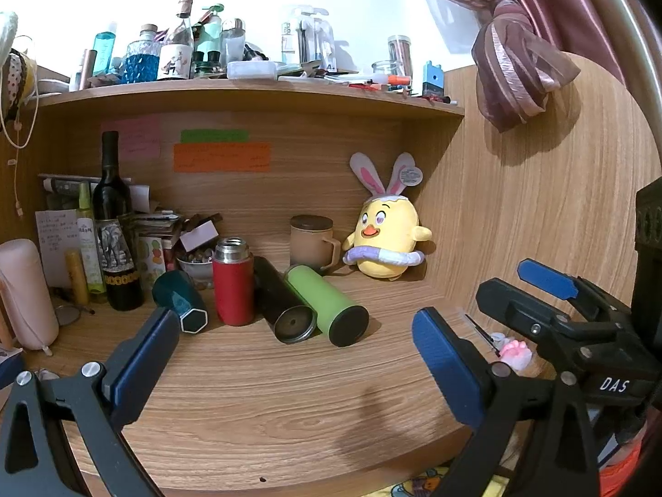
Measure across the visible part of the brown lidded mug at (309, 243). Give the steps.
True size ≈ 10.9 cm
Opposite edges: (289, 243), (340, 243)
Apparent size = 340 - 289 = 51 px
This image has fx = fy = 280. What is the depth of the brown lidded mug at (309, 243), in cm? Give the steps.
Distance from the camera = focal length × true size / apparent size = 280 × 10.9 / 51 = 59.8 cm
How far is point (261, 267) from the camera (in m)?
0.49
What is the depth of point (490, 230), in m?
0.39
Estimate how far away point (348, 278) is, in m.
0.59
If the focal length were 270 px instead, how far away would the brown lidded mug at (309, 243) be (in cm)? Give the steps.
Distance from the camera = focal length × true size / apparent size = 270 × 10.9 / 51 = 57.7 cm
